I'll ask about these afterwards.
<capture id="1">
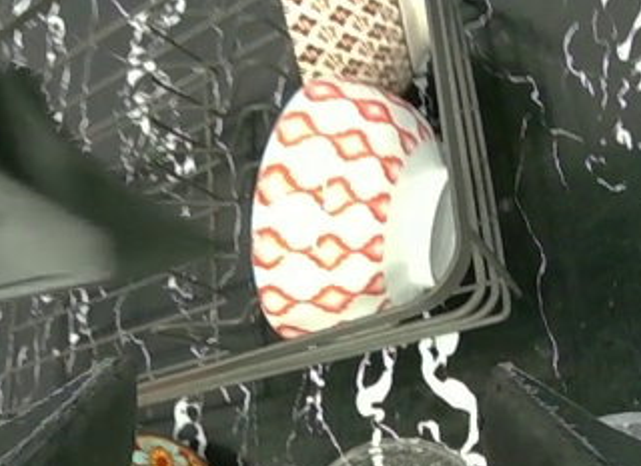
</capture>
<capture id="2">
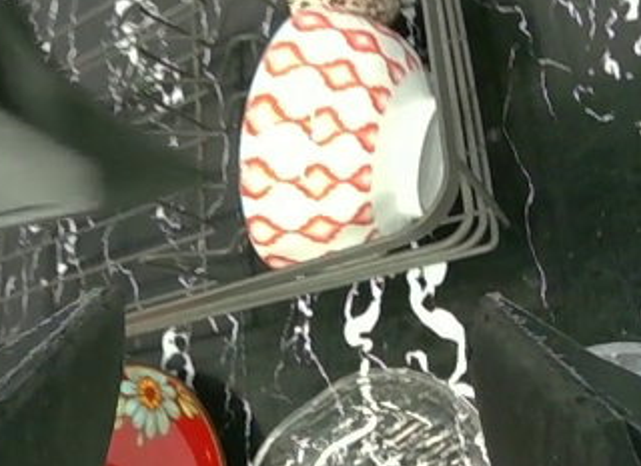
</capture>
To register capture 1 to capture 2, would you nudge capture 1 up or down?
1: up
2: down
1
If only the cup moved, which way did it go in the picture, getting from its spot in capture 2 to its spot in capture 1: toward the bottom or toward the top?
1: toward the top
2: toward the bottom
2
